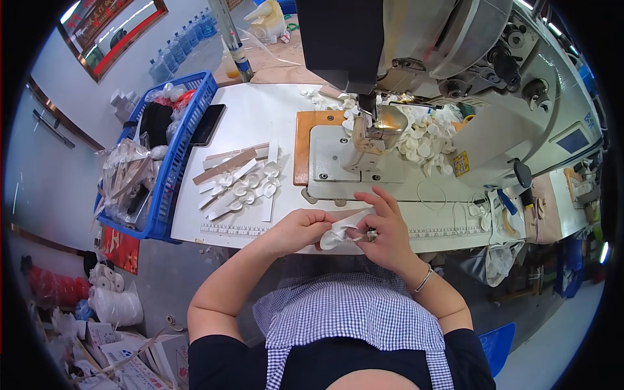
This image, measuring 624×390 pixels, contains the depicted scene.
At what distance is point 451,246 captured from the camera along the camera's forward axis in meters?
0.353

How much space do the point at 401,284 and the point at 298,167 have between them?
320mm

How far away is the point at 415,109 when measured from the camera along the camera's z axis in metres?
0.435

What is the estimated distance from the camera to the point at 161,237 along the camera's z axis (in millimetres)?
428

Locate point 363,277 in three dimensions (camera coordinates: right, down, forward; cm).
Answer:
(11.5, 17.4, 39.8)

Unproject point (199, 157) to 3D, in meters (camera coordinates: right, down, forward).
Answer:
(-0.306, -0.108, 0.482)

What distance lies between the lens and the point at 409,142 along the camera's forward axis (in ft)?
1.312

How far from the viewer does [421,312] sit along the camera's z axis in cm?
22.1

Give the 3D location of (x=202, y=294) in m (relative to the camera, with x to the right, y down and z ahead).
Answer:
(-0.185, 0.166, 0.274)

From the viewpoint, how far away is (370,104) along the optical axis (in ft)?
0.748

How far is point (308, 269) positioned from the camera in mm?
508

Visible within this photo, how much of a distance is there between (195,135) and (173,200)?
20.3 cm

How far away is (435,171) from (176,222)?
0.653 meters

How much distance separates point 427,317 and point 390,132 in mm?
276

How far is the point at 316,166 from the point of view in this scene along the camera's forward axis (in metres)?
0.426

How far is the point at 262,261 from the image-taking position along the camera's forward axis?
0.932 ft

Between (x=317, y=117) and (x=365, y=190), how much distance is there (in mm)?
207

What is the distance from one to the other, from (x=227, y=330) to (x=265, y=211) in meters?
0.255
